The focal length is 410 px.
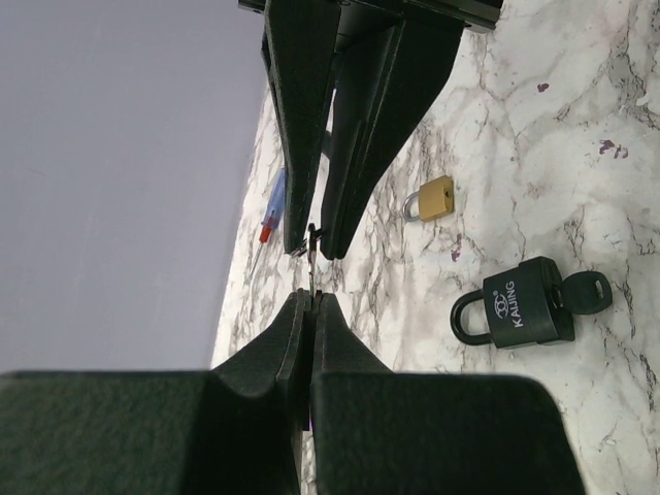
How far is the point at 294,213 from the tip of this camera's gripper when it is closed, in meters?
0.036

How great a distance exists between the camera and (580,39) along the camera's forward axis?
11.99 inches

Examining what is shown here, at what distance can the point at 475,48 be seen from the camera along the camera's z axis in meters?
0.386

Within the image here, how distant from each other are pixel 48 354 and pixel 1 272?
0.132 metres

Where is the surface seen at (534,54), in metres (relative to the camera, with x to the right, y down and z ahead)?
(0.168, -0.166, 0.334)

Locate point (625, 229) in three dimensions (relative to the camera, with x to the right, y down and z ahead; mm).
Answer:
(185, -15, 253)

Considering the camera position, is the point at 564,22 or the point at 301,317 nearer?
the point at 301,317

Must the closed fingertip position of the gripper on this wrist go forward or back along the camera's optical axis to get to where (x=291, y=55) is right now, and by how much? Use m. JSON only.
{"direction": "back", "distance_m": 0.033}

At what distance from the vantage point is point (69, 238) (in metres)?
0.604

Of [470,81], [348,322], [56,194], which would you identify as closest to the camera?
[470,81]

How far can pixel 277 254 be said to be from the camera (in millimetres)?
612

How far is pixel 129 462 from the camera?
30 millimetres

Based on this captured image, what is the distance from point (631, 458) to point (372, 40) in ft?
0.850

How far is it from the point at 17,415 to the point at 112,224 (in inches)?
27.36

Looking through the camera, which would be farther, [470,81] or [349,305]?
[349,305]

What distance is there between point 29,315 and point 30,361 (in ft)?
0.216

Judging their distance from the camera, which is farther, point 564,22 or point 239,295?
point 239,295

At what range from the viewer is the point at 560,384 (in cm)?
26.3

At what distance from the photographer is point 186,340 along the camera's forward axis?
0.708 meters

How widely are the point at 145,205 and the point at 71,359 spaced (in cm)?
26.2

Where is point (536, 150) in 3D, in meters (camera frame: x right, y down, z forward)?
(0.158, -0.080, 0.313)

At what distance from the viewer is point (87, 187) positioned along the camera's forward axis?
622 millimetres

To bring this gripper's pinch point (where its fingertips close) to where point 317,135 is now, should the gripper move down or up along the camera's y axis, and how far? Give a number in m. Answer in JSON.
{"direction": "up", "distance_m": 0.055}

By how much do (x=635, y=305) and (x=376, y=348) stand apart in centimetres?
22.2

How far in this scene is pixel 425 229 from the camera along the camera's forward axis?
1.267 ft

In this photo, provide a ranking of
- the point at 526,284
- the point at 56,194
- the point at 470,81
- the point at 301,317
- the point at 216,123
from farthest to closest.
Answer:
the point at 216,123
the point at 56,194
the point at 470,81
the point at 526,284
the point at 301,317

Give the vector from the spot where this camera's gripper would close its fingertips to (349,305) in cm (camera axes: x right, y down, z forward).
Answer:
(2.4, 4.0, 30.2)
